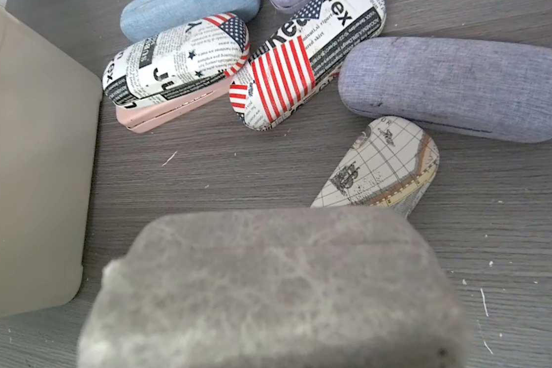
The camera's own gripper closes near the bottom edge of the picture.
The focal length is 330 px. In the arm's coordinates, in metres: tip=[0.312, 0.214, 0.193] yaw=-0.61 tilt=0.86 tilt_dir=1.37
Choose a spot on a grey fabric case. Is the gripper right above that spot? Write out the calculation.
Grey fabric case: at (482, 88)
Going straight down, the gripper lands at: (385, 308)
Gap right in the image ≈ 0.081 m
Gap up in the image ≈ 0.132 m
Image right, in the arm's axes = (cos(yaw), sin(yaw)) = (cos(-0.61), sin(-0.61)) = (0.820, -0.573)
Image up, in the arm's axes = (-sin(yaw), cos(yaw)) = (0.573, 0.820)
Move = gap right × image right + gap up × image up = 0.081 × (0.820, -0.573) + 0.132 × (0.573, 0.820) = (0.142, 0.062) m
Target = tip + move = (0.312, 0.214) + (0.142, 0.062) = (0.454, 0.276) m
Distance to move = √(0.142² + 0.062²) = 0.155 m
Lined up (within 0.02 m)? 0.155 ≥ 0.02, so no
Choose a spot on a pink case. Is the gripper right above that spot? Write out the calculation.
Pink case: at (141, 119)
Going straight down, the gripper lands at: (385, 308)
Gap right in the image ≈ -0.239 m
Gap up in the image ≈ 0.173 m
Image right, in the arm's axes = (cos(yaw), sin(yaw)) = (cos(-0.61), sin(-0.61)) = (0.820, -0.573)
Image up, in the arm's axes = (-sin(yaw), cos(yaw)) = (0.573, 0.820)
Move = gap right × image right + gap up × image up = -0.239 × (0.820, -0.573) + 0.173 × (0.573, 0.820) = (-0.097, 0.279) m
Target = tip + move = (0.312, 0.214) + (-0.097, 0.279) = (0.215, 0.493) m
Distance to move = √((-0.097)² + 0.279²) = 0.295 m
Lined up (within 0.02 m)? 0.295 ≥ 0.02, so no
